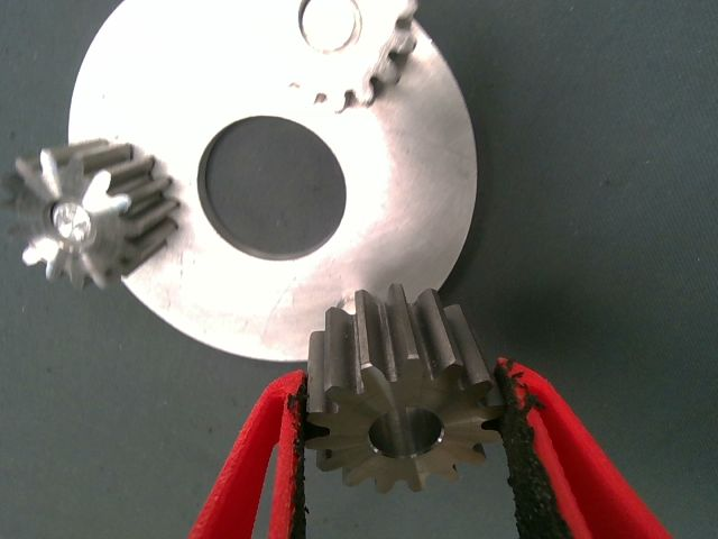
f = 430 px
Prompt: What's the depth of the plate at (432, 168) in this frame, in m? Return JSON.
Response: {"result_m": 0.143}

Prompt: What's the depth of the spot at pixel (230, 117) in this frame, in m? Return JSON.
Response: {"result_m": 0.137}

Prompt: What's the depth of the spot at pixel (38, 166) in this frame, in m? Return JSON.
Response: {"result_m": 0.118}

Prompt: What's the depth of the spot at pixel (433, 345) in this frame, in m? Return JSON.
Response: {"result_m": 0.087}

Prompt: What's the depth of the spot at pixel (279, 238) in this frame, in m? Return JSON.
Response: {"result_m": 0.158}

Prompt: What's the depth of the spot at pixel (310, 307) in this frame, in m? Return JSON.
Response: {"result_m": 0.162}

